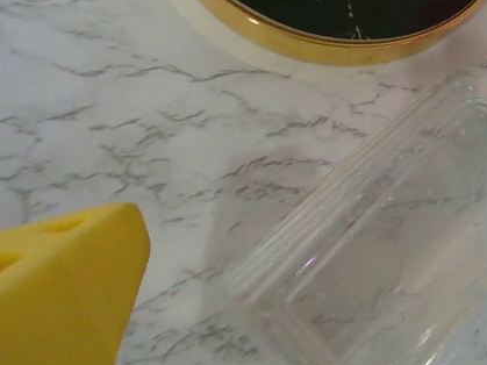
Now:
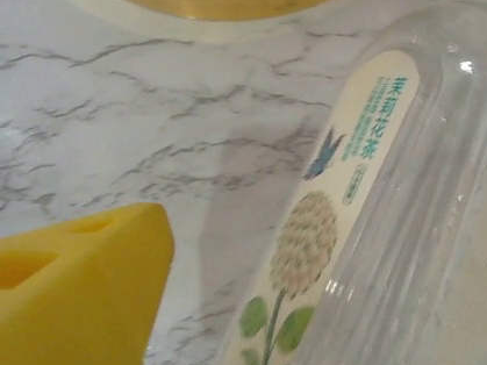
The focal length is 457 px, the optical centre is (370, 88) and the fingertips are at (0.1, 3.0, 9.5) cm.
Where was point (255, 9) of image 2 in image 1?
[341, 58]
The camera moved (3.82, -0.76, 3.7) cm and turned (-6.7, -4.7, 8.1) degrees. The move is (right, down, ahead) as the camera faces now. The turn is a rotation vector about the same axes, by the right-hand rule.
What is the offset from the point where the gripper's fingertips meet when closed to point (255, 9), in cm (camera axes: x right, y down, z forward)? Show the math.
In image 1: (341, 58)
Lens distortion: small
Without the rotation = (341, 58) rotated by (6.7, 4.7, -8.1) degrees = (371, 6)
Parallax in x = 371 − 255 = 116 px
Pixels from centre = 371 − 370 = 1 px
Depth = (focal length × move right − pixels from centre × move ahead) ÷ parallax = (457 × 3.82 − 1 × 3.7) ÷ 116 = (1745.74 − 3.7) ÷ 116 = 1742.04 ÷ 116 = 15.0 cm
Right of the camera = (x − centre x) × depth ÷ focal length = (255 − 370) × 15.0 ÷ 457 = -3.8 cm
Down from the camera = (y − centre y) × depth ÷ focal length = (9 − 88) × 15.0 ÷ 457 = -2.6 cm
Offset = (right, down, depth) − fingertips = (-3.8, -2.6, 15.0) − (0.1, 3.0, 9.5) = (-3.9, -5.6, 5.5) cm
Between the fingers? no
